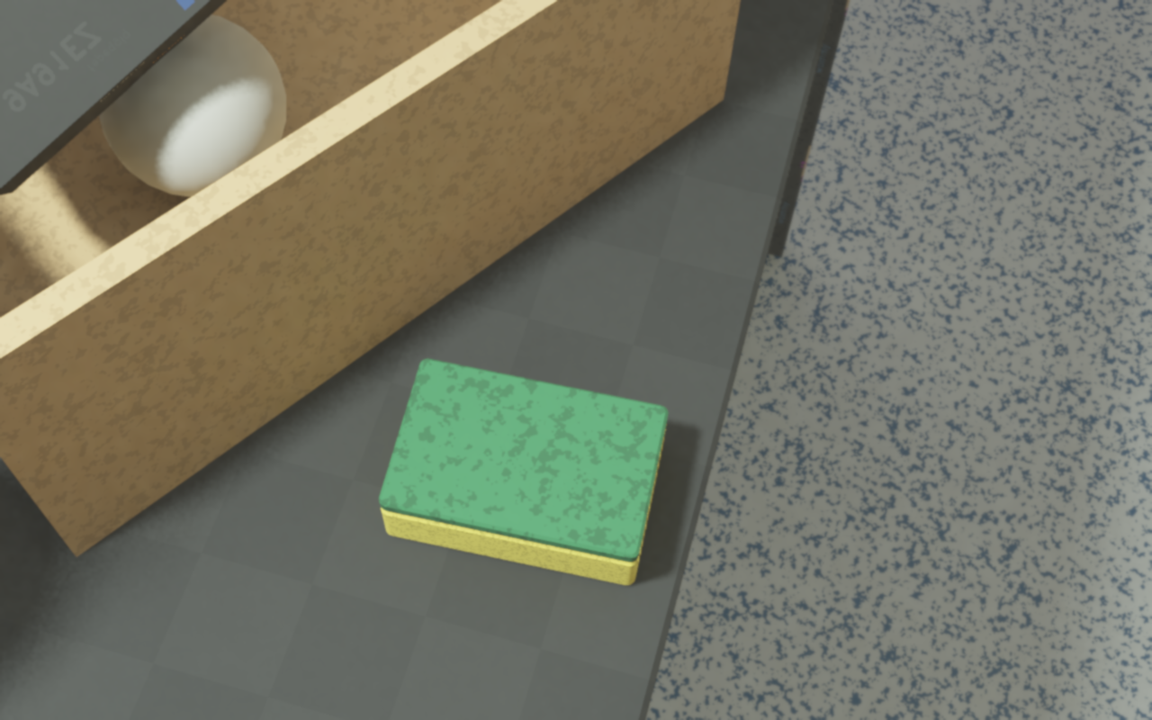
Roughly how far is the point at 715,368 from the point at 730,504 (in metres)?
0.971

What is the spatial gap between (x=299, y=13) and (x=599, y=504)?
0.849ft

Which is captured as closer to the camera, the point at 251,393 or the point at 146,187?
the point at 251,393

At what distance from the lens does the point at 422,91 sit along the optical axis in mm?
440

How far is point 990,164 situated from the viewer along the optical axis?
1.698 meters

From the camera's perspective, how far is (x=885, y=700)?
139.2 centimetres

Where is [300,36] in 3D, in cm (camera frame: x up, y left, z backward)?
(13.2, 11.2, -59.8)

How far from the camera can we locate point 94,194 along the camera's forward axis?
0.558m

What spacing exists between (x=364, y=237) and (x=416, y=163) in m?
0.030

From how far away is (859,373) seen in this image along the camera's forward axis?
156.2 centimetres

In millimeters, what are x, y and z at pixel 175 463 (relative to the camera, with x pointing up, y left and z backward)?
(-35, 134, -493)

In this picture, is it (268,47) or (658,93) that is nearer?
(658,93)

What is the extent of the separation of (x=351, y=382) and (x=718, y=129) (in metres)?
0.179

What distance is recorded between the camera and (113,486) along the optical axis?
1.562ft

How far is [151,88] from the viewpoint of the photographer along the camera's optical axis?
1.659 ft

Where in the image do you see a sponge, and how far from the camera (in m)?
(525, 471), 0.479 m

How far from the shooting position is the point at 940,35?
1.791 meters

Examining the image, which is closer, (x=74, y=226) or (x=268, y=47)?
(x=74, y=226)
